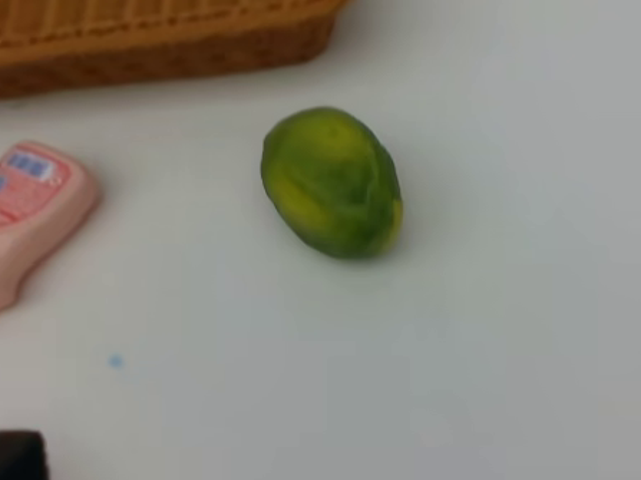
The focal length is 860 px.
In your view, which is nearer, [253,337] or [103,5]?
[253,337]

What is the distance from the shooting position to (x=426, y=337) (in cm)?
39.4

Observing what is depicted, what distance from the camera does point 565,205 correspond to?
16.57 inches

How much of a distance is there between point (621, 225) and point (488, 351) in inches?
3.60

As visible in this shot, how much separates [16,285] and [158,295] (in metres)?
0.07

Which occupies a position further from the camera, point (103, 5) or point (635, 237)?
point (103, 5)

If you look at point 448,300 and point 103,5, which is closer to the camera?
point 448,300

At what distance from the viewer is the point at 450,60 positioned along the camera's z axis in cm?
48.5

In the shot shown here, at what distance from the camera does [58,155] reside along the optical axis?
18.10 inches

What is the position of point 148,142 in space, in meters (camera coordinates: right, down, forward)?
(-0.097, -0.055, 0.487)

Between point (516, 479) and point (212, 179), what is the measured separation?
0.22m

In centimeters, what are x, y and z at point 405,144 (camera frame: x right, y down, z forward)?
(4.5, -5.1, 45.7)

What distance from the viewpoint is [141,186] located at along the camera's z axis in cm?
46.9

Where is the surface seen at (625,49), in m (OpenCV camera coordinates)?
(0.164, -0.102, 0.470)

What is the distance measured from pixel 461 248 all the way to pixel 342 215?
0.216ft

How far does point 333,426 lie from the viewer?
14.89 inches

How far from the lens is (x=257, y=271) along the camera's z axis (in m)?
0.43

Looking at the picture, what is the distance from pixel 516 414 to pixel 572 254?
8.5 centimetres

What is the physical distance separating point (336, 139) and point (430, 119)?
0.269 ft

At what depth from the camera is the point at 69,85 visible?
0.51m

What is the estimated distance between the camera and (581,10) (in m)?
0.49
